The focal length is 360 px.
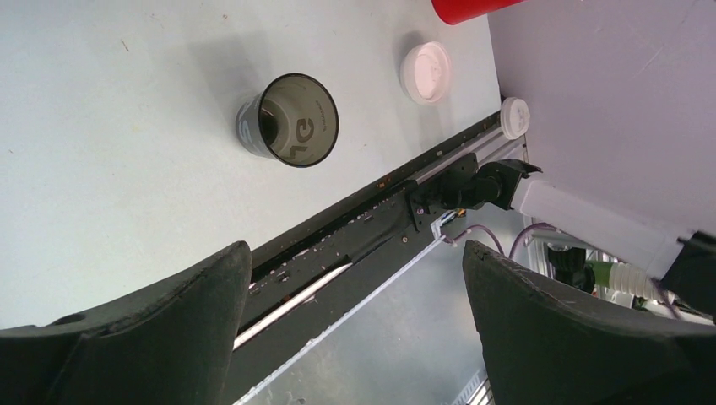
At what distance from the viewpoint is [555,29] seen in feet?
2.27

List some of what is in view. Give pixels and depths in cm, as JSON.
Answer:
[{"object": "white lid", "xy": [424, 72], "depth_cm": 55.7}, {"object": "black rail", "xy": [371, 228], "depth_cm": 54.4}]

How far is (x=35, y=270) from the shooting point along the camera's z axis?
302mm

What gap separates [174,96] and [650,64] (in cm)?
73.9

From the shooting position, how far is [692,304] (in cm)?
37.7

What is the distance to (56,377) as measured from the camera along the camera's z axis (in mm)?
55

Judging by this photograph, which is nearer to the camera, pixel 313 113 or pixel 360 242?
pixel 313 113

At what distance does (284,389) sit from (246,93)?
37.0cm

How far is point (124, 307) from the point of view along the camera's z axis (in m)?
0.08

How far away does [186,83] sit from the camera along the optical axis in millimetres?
364

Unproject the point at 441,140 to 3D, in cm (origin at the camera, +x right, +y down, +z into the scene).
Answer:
(14.2, -11.1, 63.6)

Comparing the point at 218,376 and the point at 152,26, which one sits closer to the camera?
the point at 218,376

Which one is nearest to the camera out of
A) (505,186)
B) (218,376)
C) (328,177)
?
(218,376)

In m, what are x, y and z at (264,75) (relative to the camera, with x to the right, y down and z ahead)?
(-0.110, -0.148, 0.418)

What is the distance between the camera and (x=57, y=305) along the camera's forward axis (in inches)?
12.32

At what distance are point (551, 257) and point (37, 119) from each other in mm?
1050

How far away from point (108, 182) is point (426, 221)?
45.0cm

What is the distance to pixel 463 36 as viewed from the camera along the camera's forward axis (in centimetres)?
65.3
